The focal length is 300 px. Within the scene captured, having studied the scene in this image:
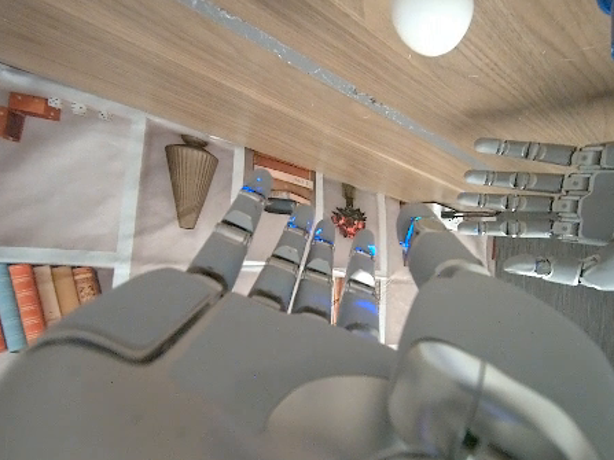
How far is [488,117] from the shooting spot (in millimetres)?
349

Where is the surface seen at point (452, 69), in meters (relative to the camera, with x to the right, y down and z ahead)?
(0.135, -0.137, 0.282)

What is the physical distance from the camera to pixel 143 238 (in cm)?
43.6

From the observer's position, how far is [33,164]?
0.378m

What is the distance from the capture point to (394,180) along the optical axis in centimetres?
60.7

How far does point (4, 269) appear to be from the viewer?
0.362 metres

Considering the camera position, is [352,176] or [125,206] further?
[352,176]

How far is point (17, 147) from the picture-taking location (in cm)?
37.1

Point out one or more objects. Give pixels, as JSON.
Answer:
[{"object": "ball", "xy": [434, 14]}]

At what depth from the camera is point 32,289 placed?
37.4 cm

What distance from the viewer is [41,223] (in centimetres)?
38.0

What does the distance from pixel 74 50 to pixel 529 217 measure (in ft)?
1.643

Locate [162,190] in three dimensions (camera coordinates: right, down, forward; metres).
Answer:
(-0.208, -0.053, 0.451)

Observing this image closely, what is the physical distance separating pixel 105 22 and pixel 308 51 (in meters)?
0.181

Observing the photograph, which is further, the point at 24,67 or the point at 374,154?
the point at 374,154

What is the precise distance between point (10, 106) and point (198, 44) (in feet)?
0.832

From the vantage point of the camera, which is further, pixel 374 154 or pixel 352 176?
pixel 352 176

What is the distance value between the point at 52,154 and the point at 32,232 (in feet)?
0.299
